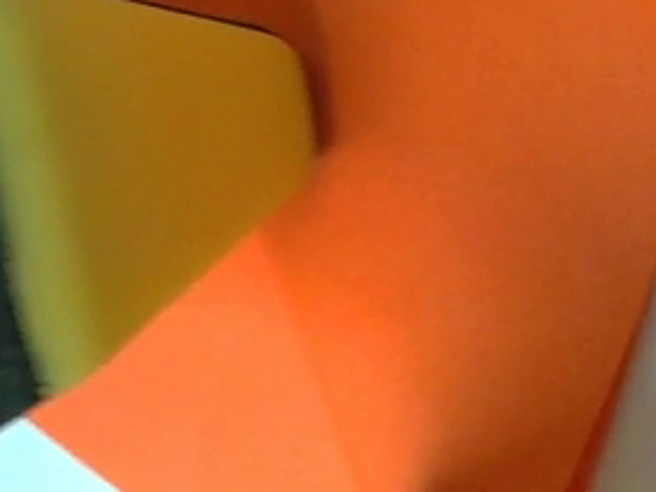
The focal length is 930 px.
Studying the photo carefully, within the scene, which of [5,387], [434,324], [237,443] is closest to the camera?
[5,387]

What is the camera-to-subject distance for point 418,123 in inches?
3.75

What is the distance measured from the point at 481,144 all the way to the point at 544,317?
18mm

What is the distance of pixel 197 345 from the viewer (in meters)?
0.123

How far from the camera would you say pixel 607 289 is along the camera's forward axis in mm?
85

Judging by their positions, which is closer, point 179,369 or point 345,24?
point 345,24

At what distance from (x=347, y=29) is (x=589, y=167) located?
0.031m

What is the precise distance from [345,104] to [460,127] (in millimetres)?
15

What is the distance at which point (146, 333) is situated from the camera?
0.129 metres

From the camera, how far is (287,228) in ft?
0.359

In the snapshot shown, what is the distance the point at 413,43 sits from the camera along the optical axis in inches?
3.69

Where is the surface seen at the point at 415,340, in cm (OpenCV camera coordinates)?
(1.0, 1.0, 10.0)

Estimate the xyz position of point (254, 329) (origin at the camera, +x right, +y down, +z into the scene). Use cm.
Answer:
(-0.9, 1.0, 11.6)

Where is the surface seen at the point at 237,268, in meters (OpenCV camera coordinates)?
(-0.011, 0.003, 0.116)

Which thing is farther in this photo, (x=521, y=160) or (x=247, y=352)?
(x=247, y=352)

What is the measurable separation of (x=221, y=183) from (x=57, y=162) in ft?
0.061

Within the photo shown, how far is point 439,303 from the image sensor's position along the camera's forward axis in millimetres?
98

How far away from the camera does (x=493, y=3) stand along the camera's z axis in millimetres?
87

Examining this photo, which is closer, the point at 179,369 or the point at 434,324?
the point at 434,324

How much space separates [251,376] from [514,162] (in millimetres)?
47

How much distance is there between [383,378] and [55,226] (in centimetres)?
4.3

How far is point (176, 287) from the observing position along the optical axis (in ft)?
0.281

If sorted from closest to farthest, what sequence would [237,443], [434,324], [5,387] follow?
1. [5,387]
2. [434,324]
3. [237,443]
